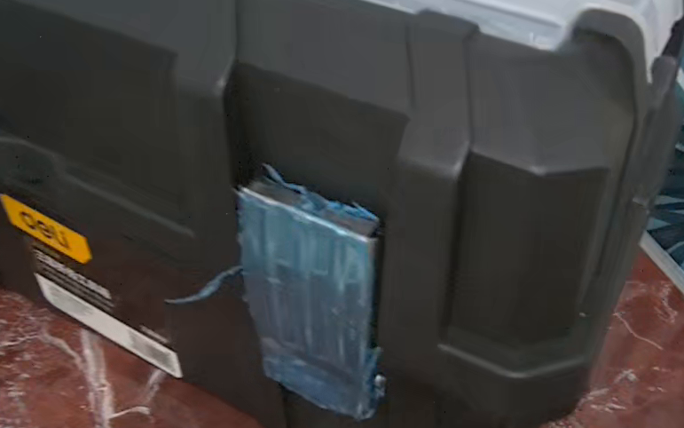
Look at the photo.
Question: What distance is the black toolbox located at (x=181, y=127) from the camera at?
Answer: Around 18.4 cm

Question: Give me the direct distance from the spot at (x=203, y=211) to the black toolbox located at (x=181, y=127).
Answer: Around 2.5 cm

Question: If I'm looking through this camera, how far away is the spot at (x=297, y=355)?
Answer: Around 19.9 cm

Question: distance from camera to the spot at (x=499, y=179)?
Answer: Around 13.8 cm

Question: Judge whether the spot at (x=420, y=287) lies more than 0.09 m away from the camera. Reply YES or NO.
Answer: YES

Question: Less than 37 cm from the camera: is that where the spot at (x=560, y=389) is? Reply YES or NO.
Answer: YES

